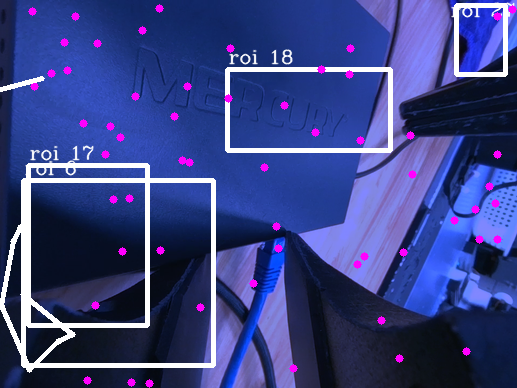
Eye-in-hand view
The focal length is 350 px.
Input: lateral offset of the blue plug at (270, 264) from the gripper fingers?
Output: right by 10 mm
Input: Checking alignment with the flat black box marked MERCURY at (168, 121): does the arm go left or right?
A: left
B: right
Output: A
